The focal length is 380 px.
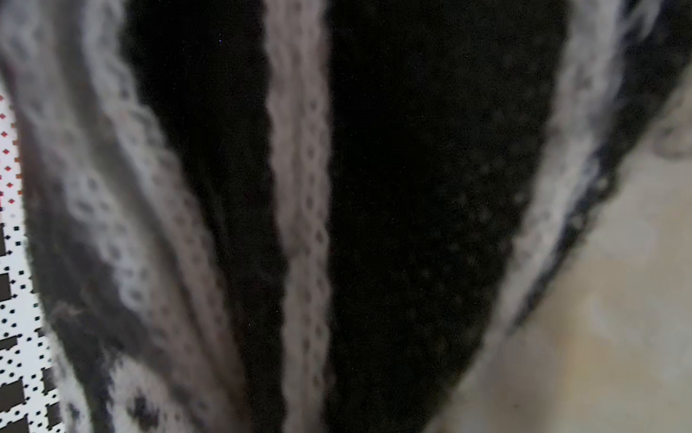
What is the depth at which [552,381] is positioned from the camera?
105mm

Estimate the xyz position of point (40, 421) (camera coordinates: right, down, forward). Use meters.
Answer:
(-0.238, 0.148, 0.281)

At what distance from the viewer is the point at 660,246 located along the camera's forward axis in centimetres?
8.7

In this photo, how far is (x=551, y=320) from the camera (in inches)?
4.05

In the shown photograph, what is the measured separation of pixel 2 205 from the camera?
235 millimetres

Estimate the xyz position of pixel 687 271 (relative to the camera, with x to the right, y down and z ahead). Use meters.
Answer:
(0.071, 0.011, 0.085)

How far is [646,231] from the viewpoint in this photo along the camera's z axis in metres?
0.09

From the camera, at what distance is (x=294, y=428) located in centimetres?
6.8

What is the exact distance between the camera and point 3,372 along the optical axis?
25.5cm

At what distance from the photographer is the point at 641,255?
0.09m

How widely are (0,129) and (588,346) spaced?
0.32 m

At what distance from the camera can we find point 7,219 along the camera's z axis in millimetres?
239

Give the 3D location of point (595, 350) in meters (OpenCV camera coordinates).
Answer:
(0.060, 0.030, 0.098)
